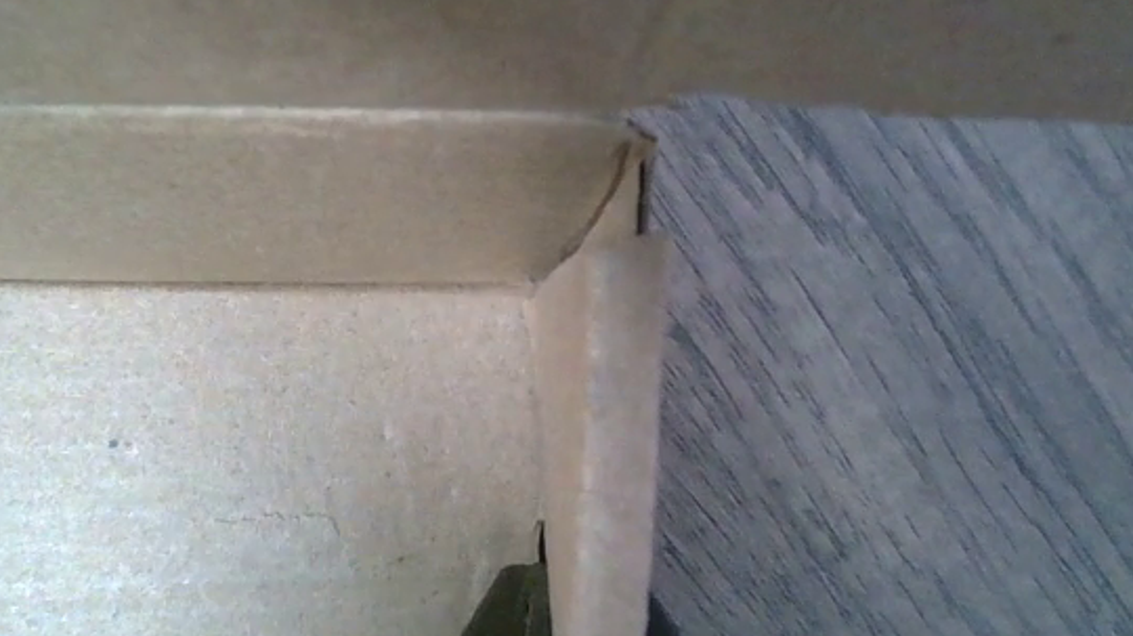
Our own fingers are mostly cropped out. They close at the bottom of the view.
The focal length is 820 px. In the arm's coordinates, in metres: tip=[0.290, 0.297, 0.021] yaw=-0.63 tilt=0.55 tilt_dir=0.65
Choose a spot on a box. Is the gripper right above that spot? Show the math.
Box: at (257, 362)
Going straight down, the gripper lands at: (567, 614)
Gap right in the picture ≈ -0.038 m
Gap up in the picture ≈ 0.030 m
Picture right, in the arm's axes = (cos(yaw), sin(yaw)) = (cos(-0.63), sin(-0.63)) = (0.808, -0.589)
Picture up, in the arm's axes = (-sin(yaw), cos(yaw)) = (0.589, 0.808)
Move = gap right × picture right + gap up × picture up = -0.038 × (0.808, -0.589) + 0.030 × (0.589, 0.808) = (-0.013, 0.047) m
Goal = tip + move = (0.290, 0.297) + (-0.013, 0.047) = (0.277, 0.344) m
Length of the move = √((-0.013)² + 0.047²) = 0.049 m
Lined up (within 0.02 m)? 0.049 ≥ 0.02, so no
